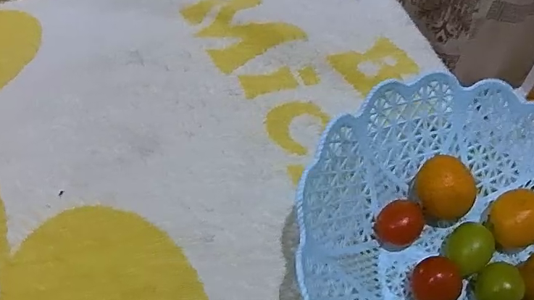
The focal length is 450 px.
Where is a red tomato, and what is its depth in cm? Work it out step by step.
Location: (398, 226)
Edge pixels: (381, 242), (418, 205)
Apparent size = √((418 - 381)² + (242 - 205)²) = 52 px
Actual size ≈ 2.9 cm
Depth = focal length × actual size / apparent size = 450 × 2.9 / 52 = 25.1 cm
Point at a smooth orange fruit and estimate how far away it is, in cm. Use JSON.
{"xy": [446, 187], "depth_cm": 23.3}
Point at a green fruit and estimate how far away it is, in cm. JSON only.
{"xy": [470, 246], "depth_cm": 22.5}
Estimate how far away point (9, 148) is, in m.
0.282
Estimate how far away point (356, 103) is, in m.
0.291
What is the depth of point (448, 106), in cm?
25.3
